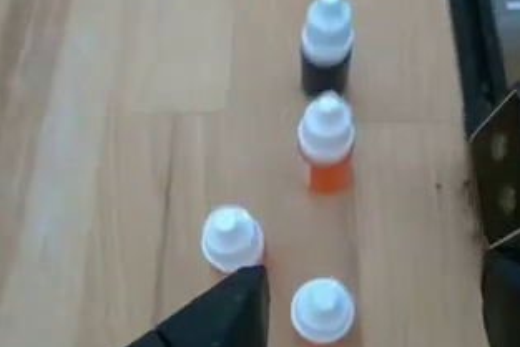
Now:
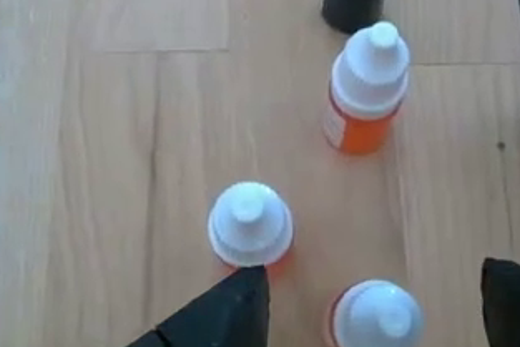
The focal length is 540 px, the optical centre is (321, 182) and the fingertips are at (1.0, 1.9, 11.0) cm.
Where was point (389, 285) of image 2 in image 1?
[346, 293]
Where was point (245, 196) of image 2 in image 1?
[224, 216]
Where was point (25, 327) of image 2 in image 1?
[65, 316]
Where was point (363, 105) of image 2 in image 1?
[321, 154]
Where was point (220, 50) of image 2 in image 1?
[221, 112]
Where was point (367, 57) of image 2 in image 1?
[321, 118]
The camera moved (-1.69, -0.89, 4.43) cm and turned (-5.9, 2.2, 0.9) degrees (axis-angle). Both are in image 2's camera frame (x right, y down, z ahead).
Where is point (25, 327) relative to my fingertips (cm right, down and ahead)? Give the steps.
In image 1: (65, 316)
Lens distortion: small
Corrected for the turn = (65, 316) rotated by (5.9, -2.2, -0.9) degrees = (46, 264)
Disparity in y = 264 - 327 = -63 px
Pixels from centre = 264 - 182 = 82 px
Depth = (focal length * move down - pixels from centre * move ahead) / disparity = (540 * (-0.89) - 82 * 4.43) / (-63) = (-480.6 - 363.26) / (-63) = -843.86 / (-63) = 13.4 cm
Right of the camera = (x - centre x) * depth / focal length = (25 - 321) * 13.4 / 540 = -7.3 cm
Down from the camera = (y - centre y) * depth / focal length = (327 - 182) * 13.4 / 540 = 3.6 cm
From the fingertips = (right, down, depth) - fingertips = (-7.3, 3.6, 13.4) - (1.0, 1.9, 11.0) = (-8.3, 1.7, 2.4) cm
If I closed now, would that point be between the fingertips? no
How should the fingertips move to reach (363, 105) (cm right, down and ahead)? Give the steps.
In image 1: (321, 154)
Lens distortion: small
Corrected for the turn = (321, 154) rotated by (5.9, -2.2, -0.9) degrees = (299, 98)
Disparity in x = 299 - 363 = -64 px
Pixels from centre = 299 - 321 = -22 px
Depth = (focal length * move right - pixels from centre * move ahead) / disparity = (540 * (-1.69) - (-22) * 4.43) / (-64) = (-912.6 - (-97.46)) / (-64) = -815.14 / (-64) = 12.7 cm
Right of the camera = (x - centre x) * depth / focal length = (363 - 321) * 12.7 / 540 = 1.0 cm
Down from the camera = (y - centre y) * depth / focal length = (105 - 182) * 12.7 / 540 = -1.8 cm
From the fingertips = (right, down, depth) - fingertips = (1.0, -1.8, 12.7) - (1.0, 1.9, 11.0) = (0.0, -3.7, 1.7) cm
If I closed now, would that point be between the fingertips? no
